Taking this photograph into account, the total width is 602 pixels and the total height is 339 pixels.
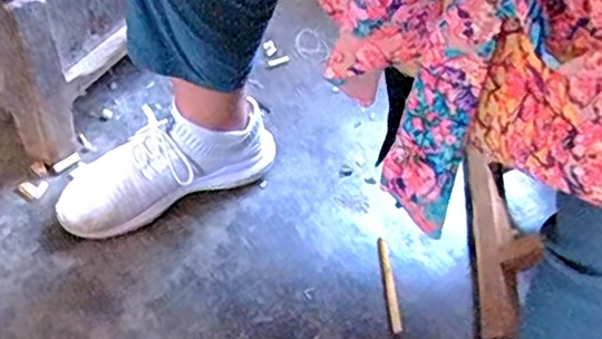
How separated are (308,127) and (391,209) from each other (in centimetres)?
16.3

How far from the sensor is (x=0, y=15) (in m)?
0.61

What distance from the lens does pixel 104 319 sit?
2.170 feet

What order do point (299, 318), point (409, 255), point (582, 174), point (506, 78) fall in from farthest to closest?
point (409, 255) > point (299, 318) > point (506, 78) > point (582, 174)

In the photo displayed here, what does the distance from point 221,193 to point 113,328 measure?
0.20m

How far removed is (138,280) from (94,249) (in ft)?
0.22

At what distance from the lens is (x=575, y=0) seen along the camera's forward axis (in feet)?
0.70

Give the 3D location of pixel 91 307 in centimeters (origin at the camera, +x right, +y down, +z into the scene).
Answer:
(-22.0, 14.5, 66.9)

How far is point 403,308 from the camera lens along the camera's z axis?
70.6 cm

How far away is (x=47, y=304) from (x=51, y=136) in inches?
8.10

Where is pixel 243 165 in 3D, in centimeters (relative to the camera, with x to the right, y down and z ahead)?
(-6.8, -0.4, 76.6)

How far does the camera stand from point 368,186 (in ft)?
2.67

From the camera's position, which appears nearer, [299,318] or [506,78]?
[506,78]

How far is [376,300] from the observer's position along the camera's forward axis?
709 mm

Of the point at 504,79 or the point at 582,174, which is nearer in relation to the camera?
the point at 582,174

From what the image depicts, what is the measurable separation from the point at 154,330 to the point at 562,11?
0.54 metres

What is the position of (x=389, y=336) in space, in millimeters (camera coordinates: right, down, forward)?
(91, 172, 680)

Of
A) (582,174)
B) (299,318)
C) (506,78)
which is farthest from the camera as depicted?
(299,318)

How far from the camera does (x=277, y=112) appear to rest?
89.1cm

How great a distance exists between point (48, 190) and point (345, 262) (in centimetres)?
35.7

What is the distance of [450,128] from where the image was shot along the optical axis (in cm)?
26.8

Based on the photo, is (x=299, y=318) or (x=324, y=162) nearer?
(x=299, y=318)

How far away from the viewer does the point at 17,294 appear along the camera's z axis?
670 mm
